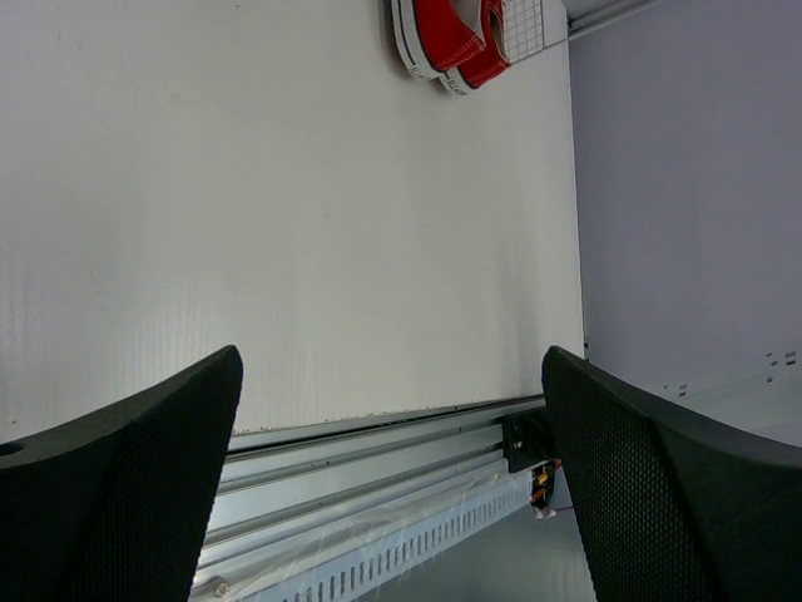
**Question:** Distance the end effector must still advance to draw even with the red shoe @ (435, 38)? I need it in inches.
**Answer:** 15.8 in in the pointing direction.

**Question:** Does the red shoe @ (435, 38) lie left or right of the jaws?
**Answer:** That's right.

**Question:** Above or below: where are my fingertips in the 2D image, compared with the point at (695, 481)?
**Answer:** In the 2D image, the fingertips are above the point at (695, 481).

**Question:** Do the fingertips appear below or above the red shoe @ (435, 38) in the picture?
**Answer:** In the picture, the fingertips are below the red shoe @ (435, 38).

